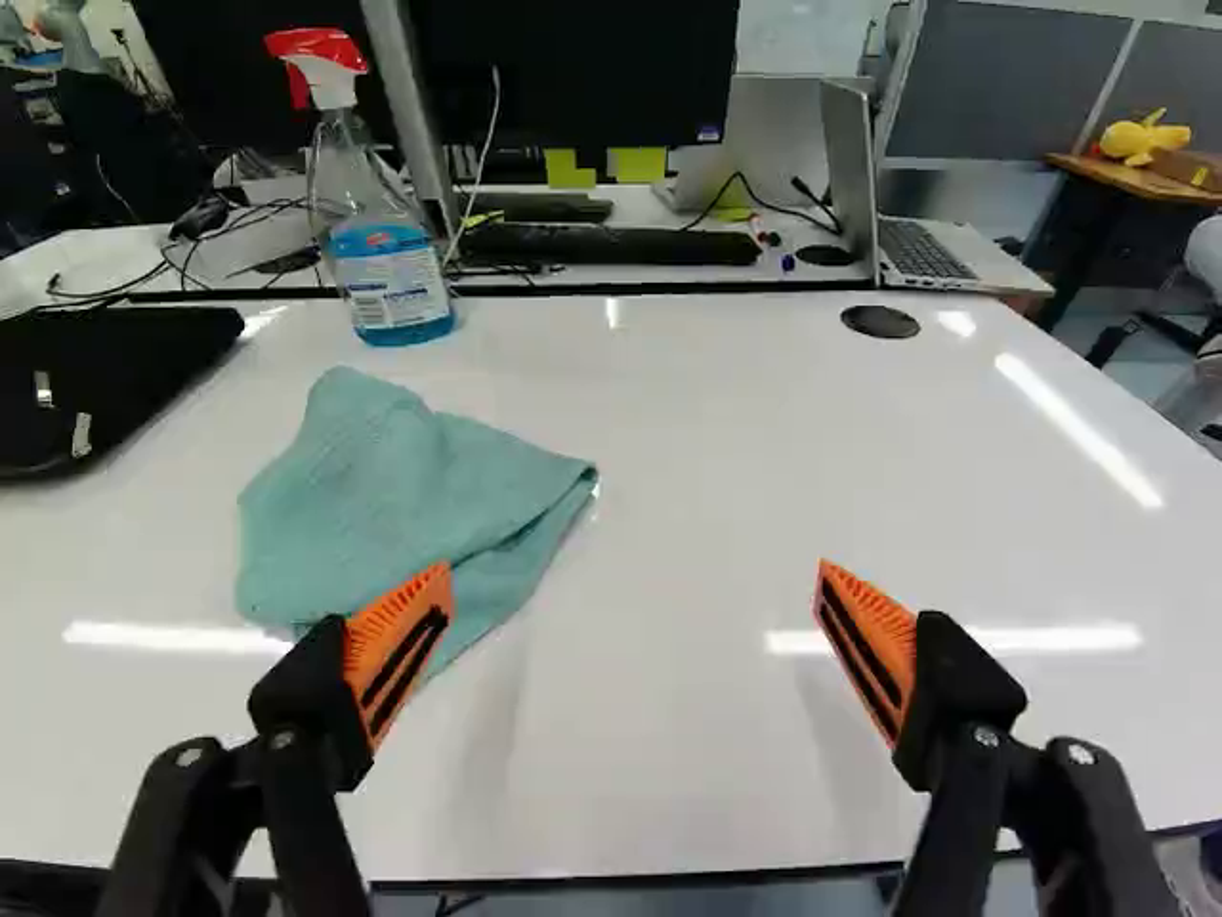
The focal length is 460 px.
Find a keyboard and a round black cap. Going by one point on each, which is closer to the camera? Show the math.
Keyboard: pixel (608, 245), depth ~ 66.6 cm
Round black cap: pixel (879, 323), depth ~ 54.5 cm
Comparison: 54.5 < 66.6
Closer: round black cap
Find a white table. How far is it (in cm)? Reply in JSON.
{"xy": [705, 459], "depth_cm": 36.0}
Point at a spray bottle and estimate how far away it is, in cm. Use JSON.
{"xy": [388, 268], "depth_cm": 46.0}
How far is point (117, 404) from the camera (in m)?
0.373
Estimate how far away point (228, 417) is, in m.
0.391
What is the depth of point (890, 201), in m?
2.071
